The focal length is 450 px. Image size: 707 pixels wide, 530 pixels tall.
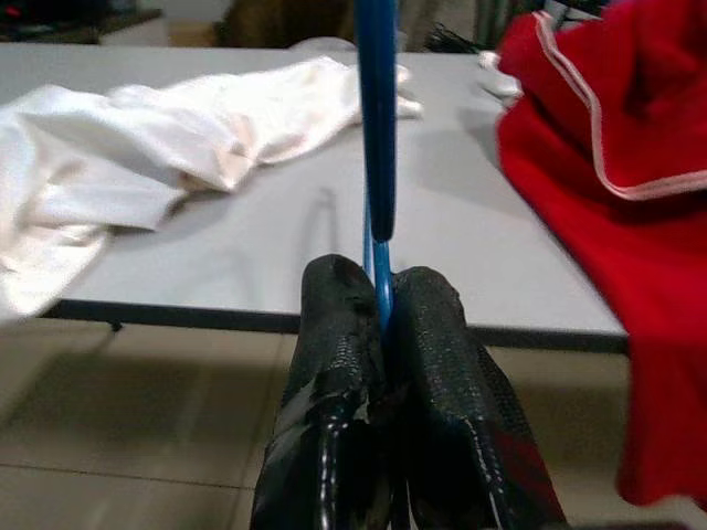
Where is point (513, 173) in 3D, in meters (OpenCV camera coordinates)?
(0.130, -0.071, 0.366)

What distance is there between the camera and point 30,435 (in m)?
0.843

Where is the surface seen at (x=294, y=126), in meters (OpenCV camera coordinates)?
(-0.059, -0.129, 0.428)

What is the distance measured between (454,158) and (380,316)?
36.0cm

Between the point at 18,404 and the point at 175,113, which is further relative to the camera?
the point at 18,404

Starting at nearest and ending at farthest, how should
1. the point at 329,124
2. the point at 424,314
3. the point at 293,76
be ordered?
the point at 424,314, the point at 329,124, the point at 293,76

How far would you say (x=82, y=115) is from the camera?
282 millimetres

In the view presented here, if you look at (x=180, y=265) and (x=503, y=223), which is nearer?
(x=180, y=265)

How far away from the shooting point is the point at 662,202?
280 mm

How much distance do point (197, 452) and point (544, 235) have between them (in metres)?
0.791

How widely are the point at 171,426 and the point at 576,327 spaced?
852mm

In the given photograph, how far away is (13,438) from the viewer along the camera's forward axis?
2.743 ft

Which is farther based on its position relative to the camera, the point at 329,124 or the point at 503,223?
the point at 329,124

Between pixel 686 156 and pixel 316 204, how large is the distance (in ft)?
0.761

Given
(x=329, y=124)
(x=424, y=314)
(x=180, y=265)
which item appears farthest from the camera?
(x=329, y=124)

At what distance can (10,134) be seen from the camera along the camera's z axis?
0.907 ft

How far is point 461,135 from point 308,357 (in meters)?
0.441

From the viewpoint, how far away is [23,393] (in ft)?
2.934

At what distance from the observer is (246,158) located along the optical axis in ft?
1.091

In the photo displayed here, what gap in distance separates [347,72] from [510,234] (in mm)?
368

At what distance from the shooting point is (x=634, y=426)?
9.14 inches

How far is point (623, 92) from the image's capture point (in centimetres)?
33.8

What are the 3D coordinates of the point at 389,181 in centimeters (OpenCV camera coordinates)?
(0.5, -1.2, 6.8)
